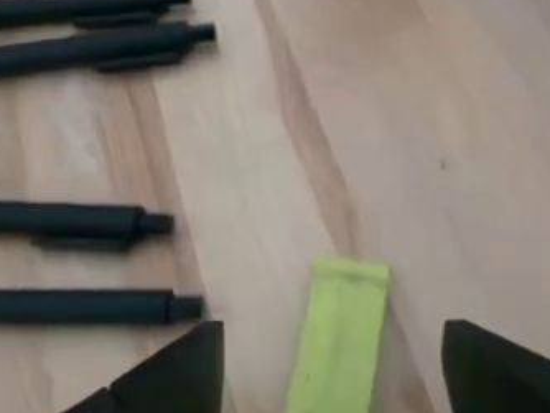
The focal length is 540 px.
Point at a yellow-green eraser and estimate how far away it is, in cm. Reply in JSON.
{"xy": [331, 387], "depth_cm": 13.4}
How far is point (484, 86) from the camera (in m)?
0.165
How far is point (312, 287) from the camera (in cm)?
14.5
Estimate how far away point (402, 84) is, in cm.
16.8
